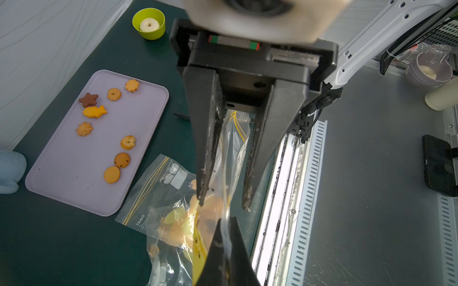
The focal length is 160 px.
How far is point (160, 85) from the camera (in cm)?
52.9
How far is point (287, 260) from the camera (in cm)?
39.7
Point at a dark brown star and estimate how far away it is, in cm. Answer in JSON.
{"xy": [88, 100], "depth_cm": 49.5}
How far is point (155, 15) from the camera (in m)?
0.585
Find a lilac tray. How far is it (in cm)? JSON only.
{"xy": [65, 174], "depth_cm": 44.0}
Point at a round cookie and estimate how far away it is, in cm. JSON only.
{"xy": [112, 174], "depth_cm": 44.1}
